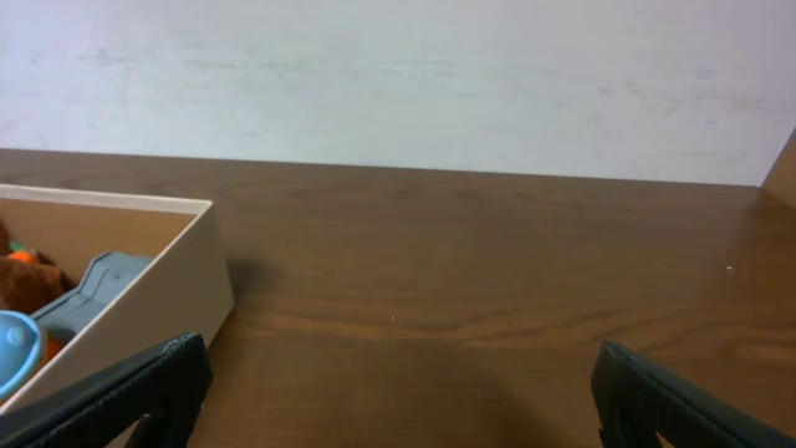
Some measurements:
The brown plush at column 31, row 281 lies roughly 0.315 m from the fingertips.
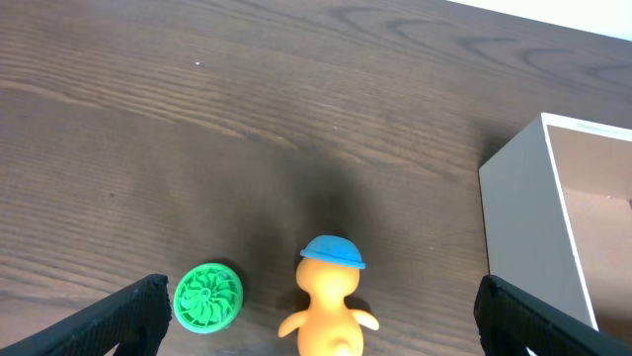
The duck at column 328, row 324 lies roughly 0.154 m from the fingertips.
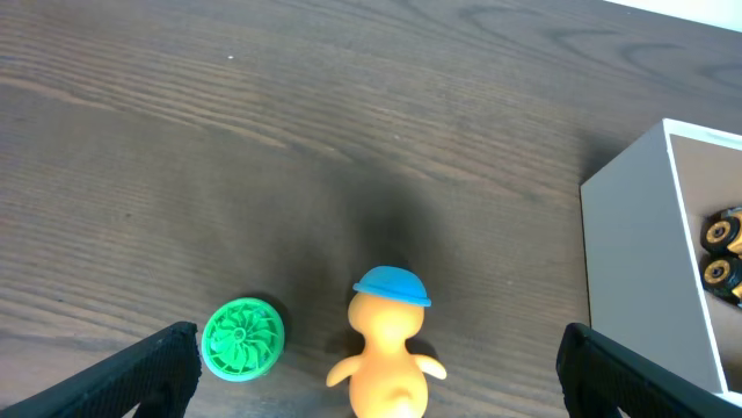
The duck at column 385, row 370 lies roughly 0.148 m from the fingertips.
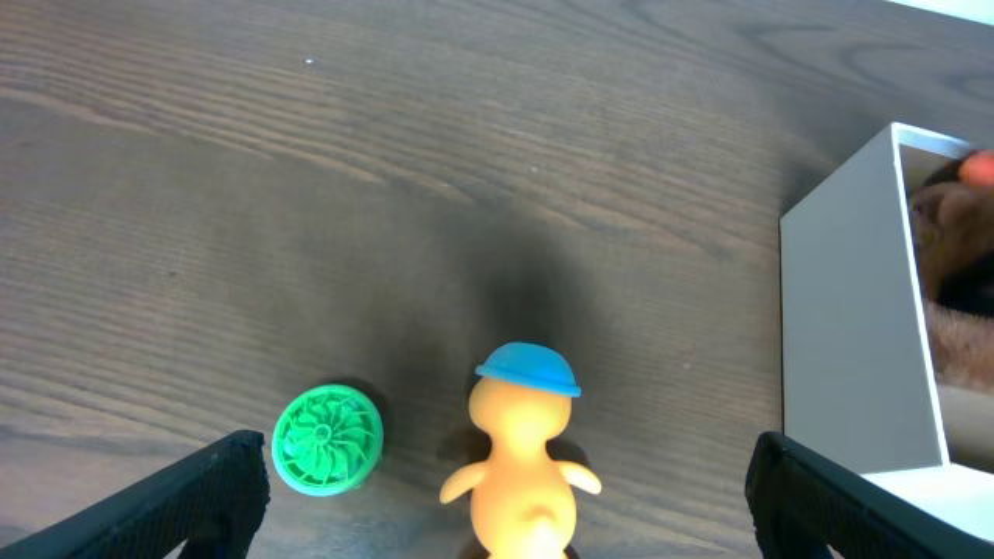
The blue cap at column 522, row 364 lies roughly 0.153 m from the fingertips.
